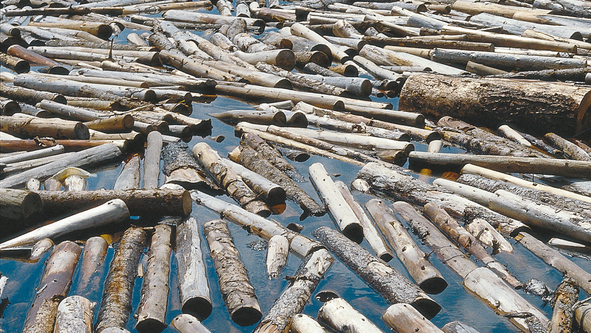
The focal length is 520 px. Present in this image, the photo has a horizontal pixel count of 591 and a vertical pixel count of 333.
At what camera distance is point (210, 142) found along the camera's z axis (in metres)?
11.6

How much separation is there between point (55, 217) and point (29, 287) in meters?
1.58

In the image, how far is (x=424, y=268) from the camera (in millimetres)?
6684

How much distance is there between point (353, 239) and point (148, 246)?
3.04 metres

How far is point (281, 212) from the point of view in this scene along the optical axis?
28.3 feet

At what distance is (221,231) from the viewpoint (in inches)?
305

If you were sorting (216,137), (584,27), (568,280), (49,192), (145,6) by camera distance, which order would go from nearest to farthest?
(568,280) → (49,192) → (216,137) → (584,27) → (145,6)

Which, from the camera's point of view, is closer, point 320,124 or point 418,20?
point 320,124

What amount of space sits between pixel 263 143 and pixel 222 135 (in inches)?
61.4

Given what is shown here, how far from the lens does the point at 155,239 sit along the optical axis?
24.7 feet

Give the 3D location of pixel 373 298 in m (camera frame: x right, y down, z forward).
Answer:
(0.99, 1.67, 6.59)

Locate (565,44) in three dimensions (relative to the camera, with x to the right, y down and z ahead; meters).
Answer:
(7.39, -3.33, 14.23)

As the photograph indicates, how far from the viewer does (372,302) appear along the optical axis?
6.52m

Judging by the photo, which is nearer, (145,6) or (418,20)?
(418,20)

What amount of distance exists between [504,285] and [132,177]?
21.5ft

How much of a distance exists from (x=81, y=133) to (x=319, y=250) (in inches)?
265

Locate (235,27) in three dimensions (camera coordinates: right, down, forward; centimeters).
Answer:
(-228, -525, 1966)

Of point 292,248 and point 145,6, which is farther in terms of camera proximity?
point 145,6

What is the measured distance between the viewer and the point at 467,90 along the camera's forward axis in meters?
11.8

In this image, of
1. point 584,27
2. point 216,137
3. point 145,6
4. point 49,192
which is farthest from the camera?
point 145,6

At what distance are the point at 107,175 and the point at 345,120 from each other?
17.3 ft

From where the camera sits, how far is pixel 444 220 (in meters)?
7.86

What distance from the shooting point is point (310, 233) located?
805 centimetres
